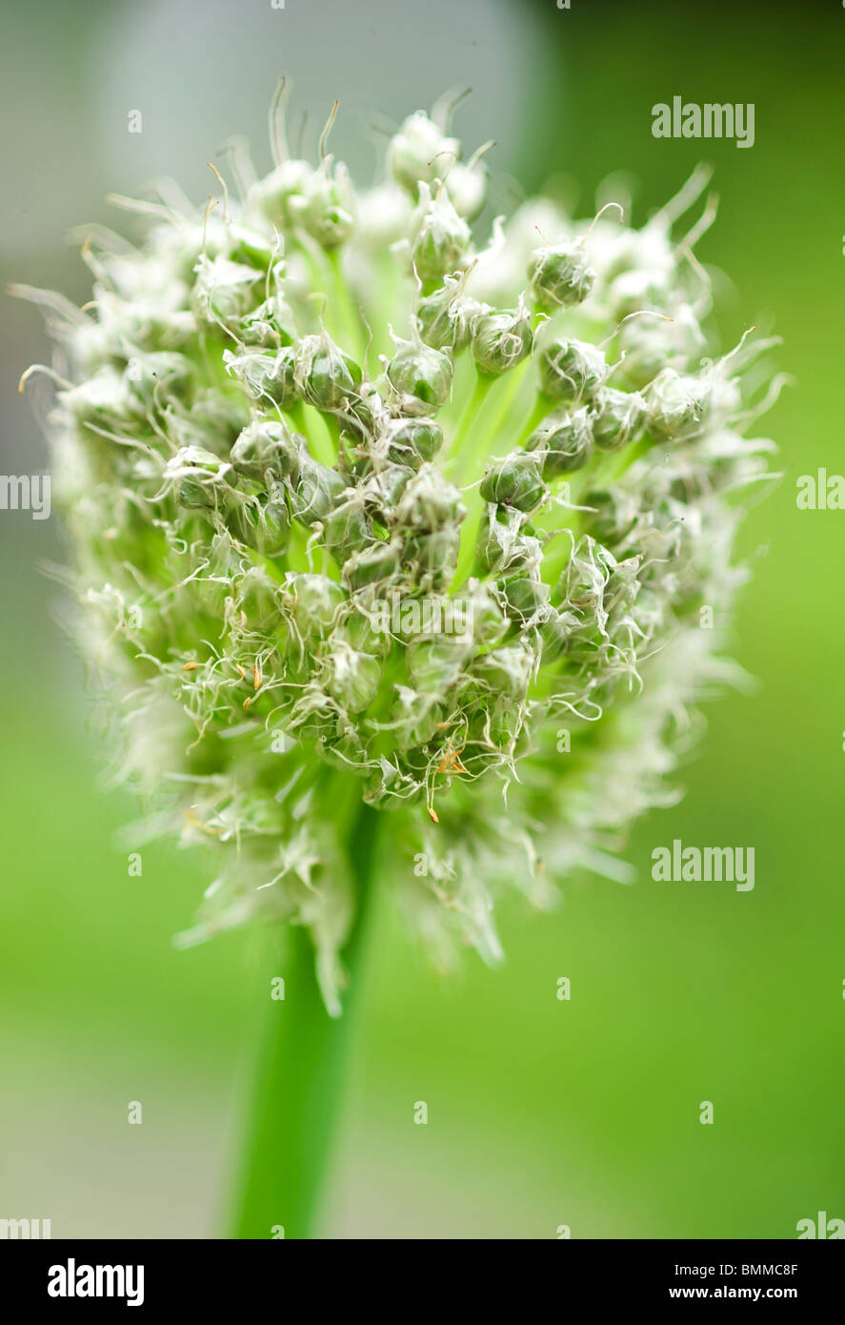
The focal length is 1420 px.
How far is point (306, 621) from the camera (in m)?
0.095
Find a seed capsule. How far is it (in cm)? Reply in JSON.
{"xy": [438, 236], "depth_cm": 9.8}
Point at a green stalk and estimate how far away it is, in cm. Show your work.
Pixel: (304, 1076)
Edges: (264, 1235), (363, 805)
Size in pixels = √((363 - 264)² + (1235 - 805)²) = 441 px
Actual size ≈ 3.4 cm
Depth = focal length · actual size / size in pixels = 1420 · 3.4 / 441 = 10.9 cm
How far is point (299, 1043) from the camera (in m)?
0.111
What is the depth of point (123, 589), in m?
0.107
